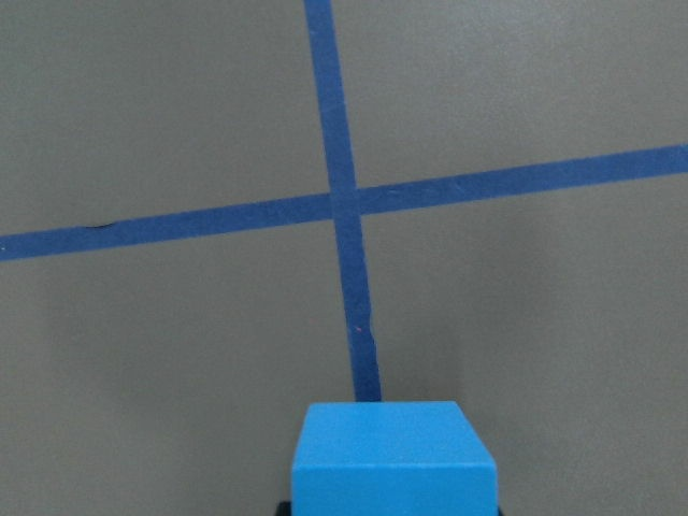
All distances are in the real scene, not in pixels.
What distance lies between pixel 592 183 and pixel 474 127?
0.152 feet

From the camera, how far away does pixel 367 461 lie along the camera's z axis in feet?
0.38

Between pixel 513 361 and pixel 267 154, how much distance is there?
11.8cm

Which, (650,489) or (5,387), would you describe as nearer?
(650,489)

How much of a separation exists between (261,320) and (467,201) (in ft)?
0.29

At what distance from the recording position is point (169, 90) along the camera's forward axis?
0.19 metres

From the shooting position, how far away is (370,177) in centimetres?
18.4

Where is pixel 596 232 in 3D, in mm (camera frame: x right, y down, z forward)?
(90, -8, 177)

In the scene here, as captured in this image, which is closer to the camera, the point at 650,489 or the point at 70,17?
the point at 650,489

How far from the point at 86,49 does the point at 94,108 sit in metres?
0.02

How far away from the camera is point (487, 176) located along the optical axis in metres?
0.18

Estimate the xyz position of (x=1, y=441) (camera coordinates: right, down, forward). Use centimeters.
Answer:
(-13.5, 7.3, 19.5)

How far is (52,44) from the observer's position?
0.20 metres

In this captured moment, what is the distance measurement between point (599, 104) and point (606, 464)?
0.421 ft

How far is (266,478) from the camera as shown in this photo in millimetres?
186

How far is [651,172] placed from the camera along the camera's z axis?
175mm

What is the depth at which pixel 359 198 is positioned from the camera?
0.18 meters

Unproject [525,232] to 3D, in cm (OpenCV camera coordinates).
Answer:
(6.5, -0.8, 17.9)

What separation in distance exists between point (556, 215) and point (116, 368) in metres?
0.17

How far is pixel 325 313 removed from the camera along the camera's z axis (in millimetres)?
184
